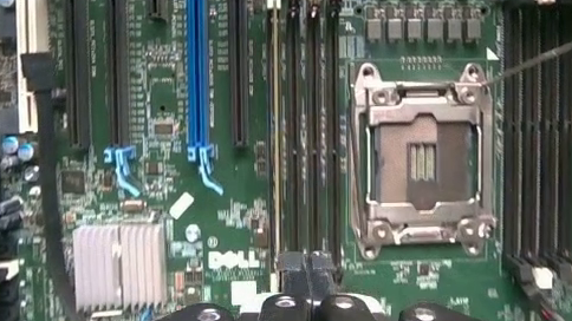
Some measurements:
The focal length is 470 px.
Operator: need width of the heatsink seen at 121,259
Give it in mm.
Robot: 45 millimeters.
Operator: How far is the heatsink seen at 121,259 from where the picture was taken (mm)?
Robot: 235 millimeters.
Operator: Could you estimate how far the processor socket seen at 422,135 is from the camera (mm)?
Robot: 242 millimeters.
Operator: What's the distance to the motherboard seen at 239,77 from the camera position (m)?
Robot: 0.236 meters.
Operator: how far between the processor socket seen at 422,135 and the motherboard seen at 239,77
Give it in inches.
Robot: 3.9 inches.
